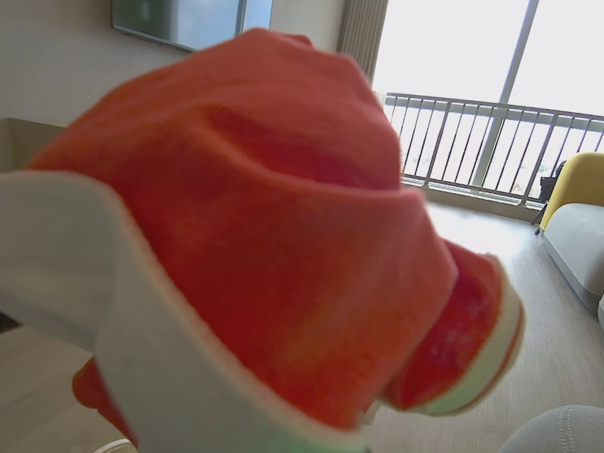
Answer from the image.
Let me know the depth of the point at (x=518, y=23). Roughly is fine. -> Roughly 3.2 m.
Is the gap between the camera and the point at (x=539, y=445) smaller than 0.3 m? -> No.
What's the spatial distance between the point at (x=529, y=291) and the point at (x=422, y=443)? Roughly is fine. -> Roughly 1.2 m.
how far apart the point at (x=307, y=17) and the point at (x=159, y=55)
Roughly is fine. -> Roughly 1.6 m.
